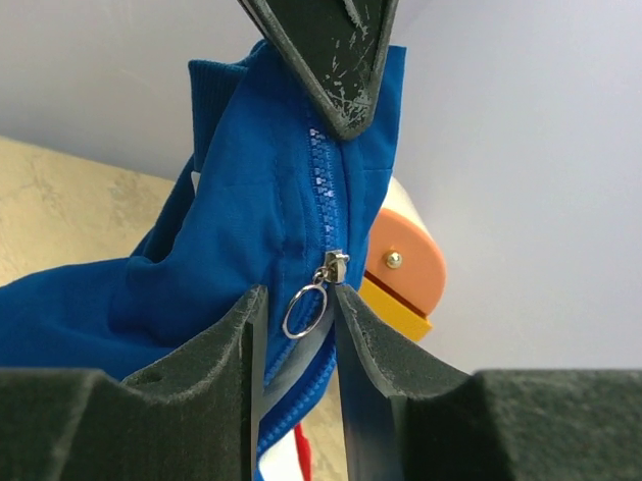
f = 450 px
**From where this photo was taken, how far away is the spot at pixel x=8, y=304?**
Depth: 5.7 inches.

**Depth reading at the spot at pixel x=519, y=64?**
That's 25.8 inches.

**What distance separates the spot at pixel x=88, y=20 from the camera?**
20.0 inches from the camera.

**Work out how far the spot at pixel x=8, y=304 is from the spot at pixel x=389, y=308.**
About 17.5 inches.

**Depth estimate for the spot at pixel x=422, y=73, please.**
I'd estimate 29.3 inches.

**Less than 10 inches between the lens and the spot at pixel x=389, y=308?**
no

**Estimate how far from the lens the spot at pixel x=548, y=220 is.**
It's roughly 24.0 inches from the lens.

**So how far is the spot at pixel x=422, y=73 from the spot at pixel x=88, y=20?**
My estimate is 19.7 inches.

